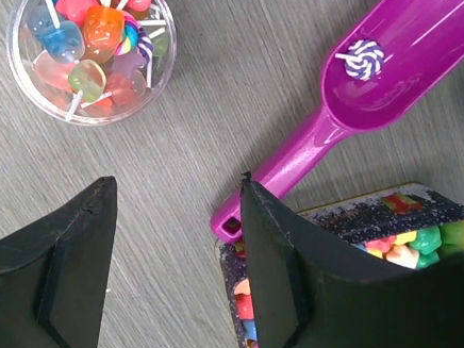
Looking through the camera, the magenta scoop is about 238 mm away.
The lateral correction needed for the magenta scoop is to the right.
